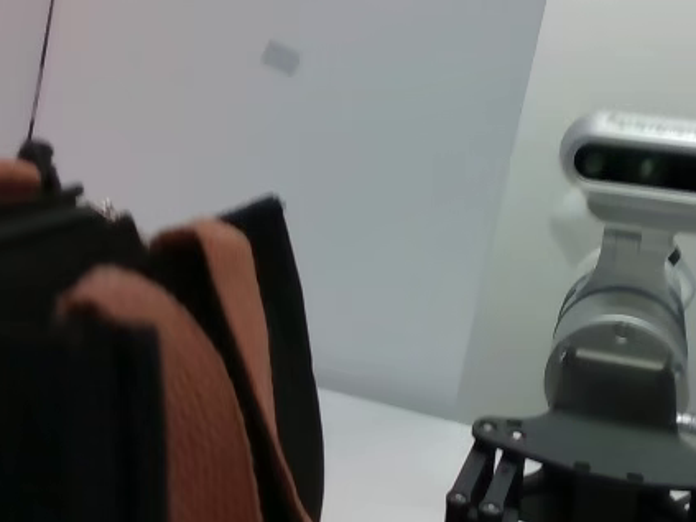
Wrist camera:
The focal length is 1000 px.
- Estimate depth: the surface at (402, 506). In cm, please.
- I'd estimate 67.8 cm.
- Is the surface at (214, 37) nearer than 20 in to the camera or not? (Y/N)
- N
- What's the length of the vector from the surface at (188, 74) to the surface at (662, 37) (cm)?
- About 145.2 cm apart.
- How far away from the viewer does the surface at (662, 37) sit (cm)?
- That's 205.0 cm.
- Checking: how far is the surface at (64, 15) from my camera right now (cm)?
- Looks like 87.2 cm.
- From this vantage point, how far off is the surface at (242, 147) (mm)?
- About 873 mm.
